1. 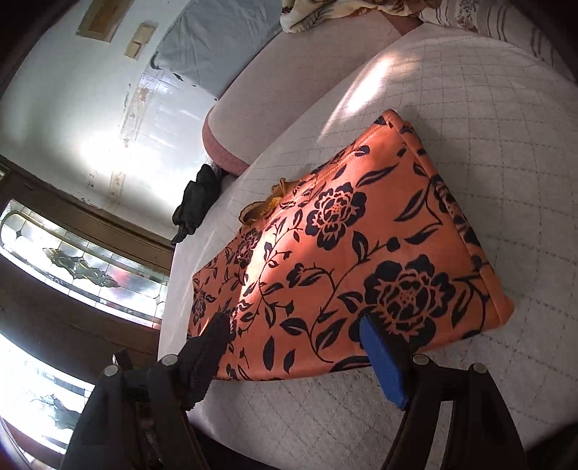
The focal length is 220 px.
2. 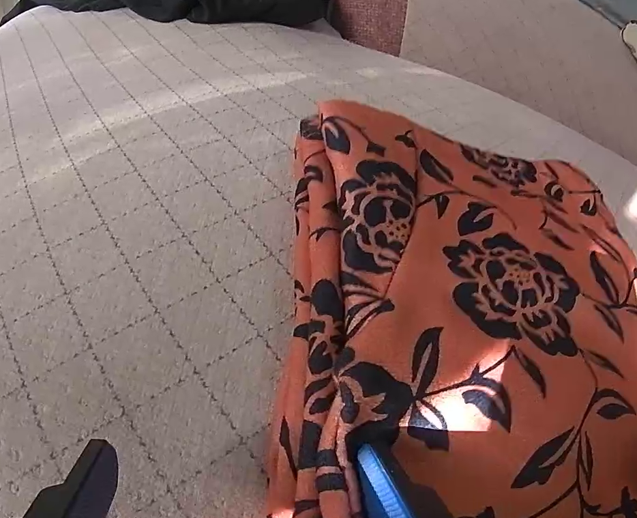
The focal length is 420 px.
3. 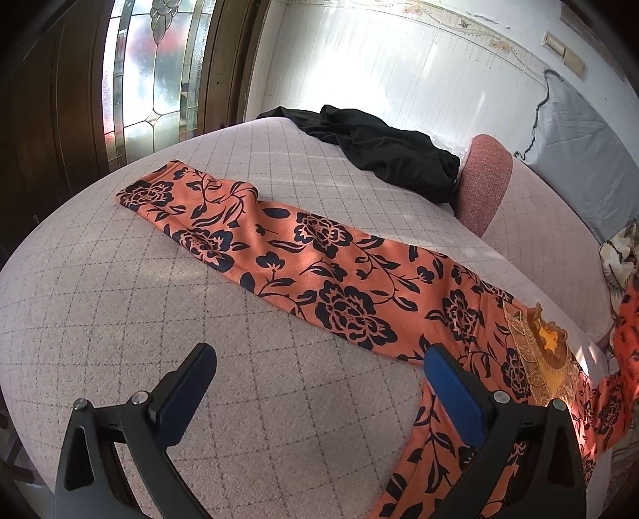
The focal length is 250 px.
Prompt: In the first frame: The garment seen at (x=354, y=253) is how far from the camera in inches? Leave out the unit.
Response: 7.0

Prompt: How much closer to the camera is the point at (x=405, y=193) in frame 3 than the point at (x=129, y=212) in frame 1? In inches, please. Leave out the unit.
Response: 28.7

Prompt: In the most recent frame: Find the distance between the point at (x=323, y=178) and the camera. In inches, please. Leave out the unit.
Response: 15.0

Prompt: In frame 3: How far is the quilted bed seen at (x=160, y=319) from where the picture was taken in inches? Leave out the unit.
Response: 6.3

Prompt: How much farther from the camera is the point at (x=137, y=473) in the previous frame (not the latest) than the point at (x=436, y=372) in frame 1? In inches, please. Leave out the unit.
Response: 2.5

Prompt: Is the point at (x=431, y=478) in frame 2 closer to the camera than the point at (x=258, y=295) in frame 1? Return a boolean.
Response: True

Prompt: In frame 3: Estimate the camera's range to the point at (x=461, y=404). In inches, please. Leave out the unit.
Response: 2.8

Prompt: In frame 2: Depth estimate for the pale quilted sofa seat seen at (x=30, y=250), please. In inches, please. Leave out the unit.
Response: 7.2

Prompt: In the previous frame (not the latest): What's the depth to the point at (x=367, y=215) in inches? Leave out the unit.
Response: 7.0

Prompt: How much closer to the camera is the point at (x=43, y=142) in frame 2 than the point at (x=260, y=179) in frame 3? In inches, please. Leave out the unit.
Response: 3.1

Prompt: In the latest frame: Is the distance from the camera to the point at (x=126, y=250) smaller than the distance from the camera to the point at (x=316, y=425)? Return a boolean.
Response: False

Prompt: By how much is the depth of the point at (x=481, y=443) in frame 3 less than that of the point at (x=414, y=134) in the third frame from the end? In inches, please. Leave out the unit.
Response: 4.7

